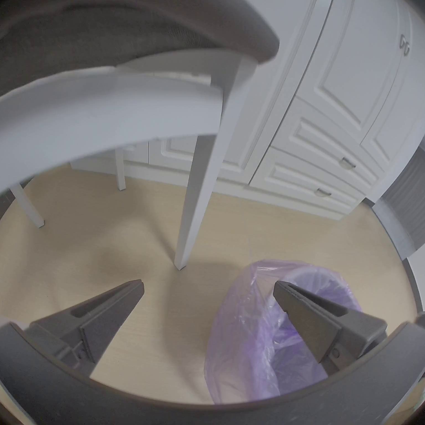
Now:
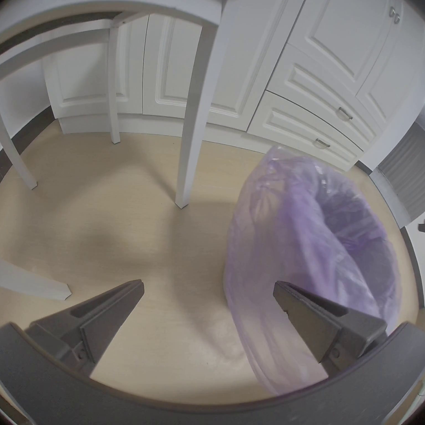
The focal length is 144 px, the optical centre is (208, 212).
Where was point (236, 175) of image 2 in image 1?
[235, 232]
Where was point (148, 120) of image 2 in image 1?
[154, 169]
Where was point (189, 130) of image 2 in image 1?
[185, 224]
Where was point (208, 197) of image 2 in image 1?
[205, 258]
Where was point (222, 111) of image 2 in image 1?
[225, 166]
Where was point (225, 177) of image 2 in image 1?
[224, 234]
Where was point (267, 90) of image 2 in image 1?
[271, 146]
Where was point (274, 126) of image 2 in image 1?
[276, 179]
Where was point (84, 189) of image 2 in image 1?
[89, 239]
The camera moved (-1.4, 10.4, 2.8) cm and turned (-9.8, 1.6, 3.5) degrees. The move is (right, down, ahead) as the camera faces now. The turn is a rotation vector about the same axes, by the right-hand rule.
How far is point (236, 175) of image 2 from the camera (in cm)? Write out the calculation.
In image 1: (235, 232)
Lens distortion: small
Without the rotation = (235, 232) rotated by (9.8, -1.6, -3.5) degrees = (231, 206)
Shift in y = 206 - 175 = 31 px
Pixels from centre = 206 - 212 = -6 px
Depth = (focal length * move down - pixels from centre * move ahead) / shift = (144 * 10.4 - (-6) * 2.8) / 31 = (1497.6 - (-16.8)) / 31 = 1514.4 / 31 = 48.9 cm
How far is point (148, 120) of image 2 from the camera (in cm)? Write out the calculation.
In image 1: (154, 169)
Lens distortion: too large to triangulate
Depth ~ 46.5 cm
